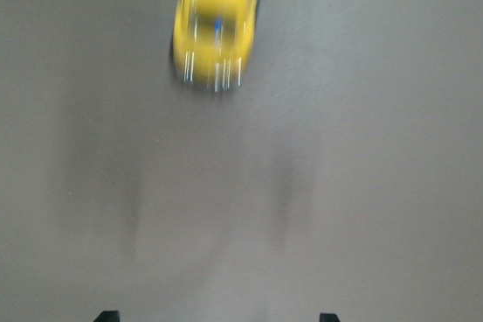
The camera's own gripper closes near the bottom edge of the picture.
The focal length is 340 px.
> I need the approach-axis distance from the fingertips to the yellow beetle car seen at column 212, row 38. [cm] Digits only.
2.4
